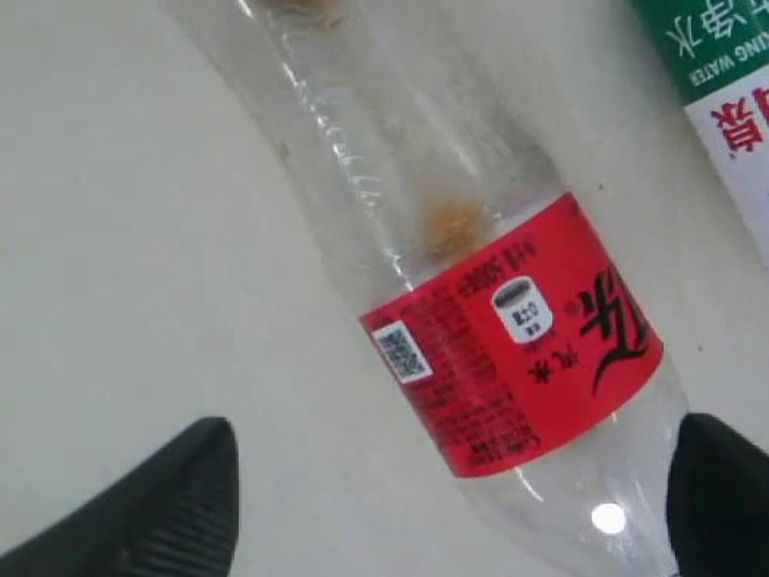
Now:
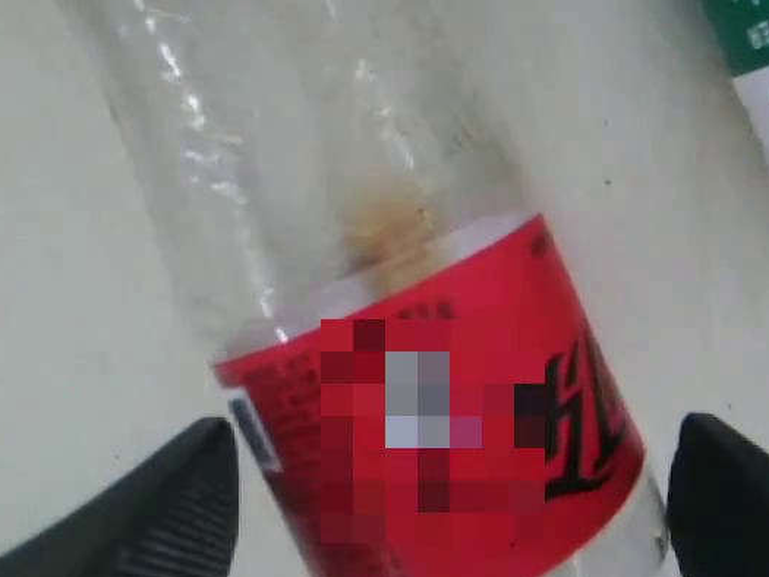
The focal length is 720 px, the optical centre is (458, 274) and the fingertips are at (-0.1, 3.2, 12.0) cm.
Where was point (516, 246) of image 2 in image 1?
[560, 209]
